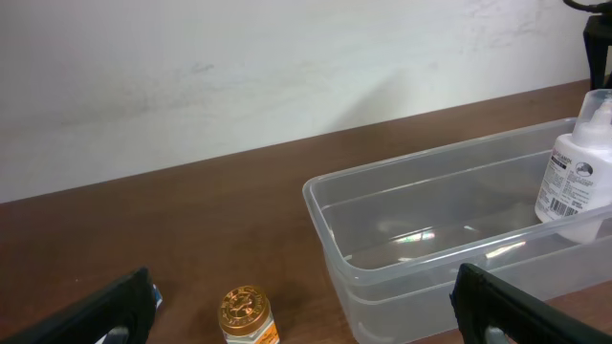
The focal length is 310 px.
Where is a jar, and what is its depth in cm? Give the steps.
Position in the image: (247, 325)
Opposite edges: (220, 325), (270, 311)
Size in the image = √((270 − 220)² + (325 − 311)²) = 52 px
Real size ≈ 3.9 cm
Depth = focal length × real size / size in the image = 310 × 3.9 / 52 = 23.2 cm
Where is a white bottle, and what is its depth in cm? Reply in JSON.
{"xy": [577, 182], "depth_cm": 26.8}
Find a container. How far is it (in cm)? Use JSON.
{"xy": [424, 211], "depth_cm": 34.2}
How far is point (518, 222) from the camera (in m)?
0.349
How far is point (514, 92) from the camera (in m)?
0.701
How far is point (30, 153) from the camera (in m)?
0.546
